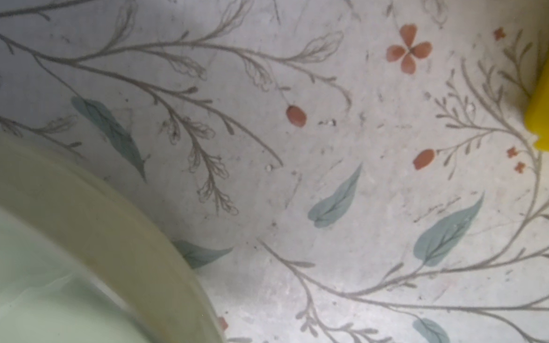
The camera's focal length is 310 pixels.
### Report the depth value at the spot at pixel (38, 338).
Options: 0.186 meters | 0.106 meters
0.106 meters

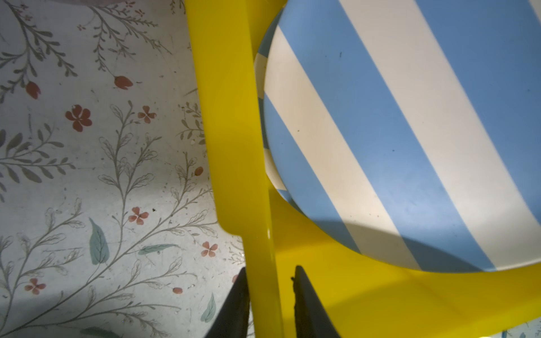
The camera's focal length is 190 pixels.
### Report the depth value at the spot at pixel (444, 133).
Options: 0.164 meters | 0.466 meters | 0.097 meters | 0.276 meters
0.097 meters

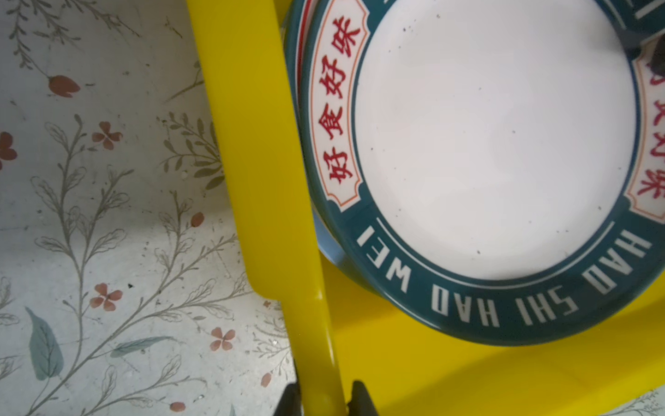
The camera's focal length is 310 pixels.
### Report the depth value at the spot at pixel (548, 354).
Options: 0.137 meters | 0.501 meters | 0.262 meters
0.137 meters

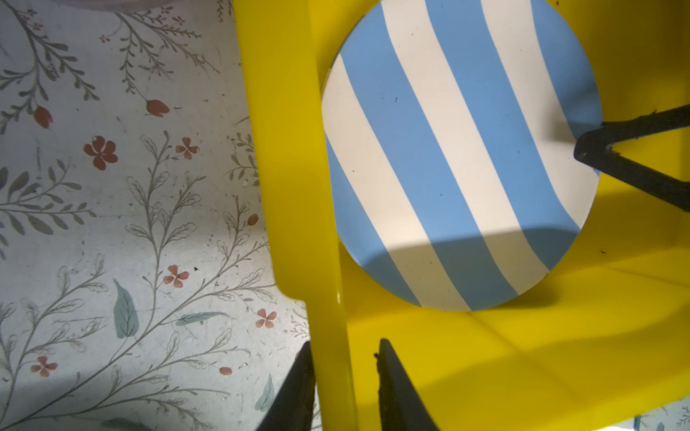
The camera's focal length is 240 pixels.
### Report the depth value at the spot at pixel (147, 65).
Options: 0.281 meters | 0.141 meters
0.141 meters

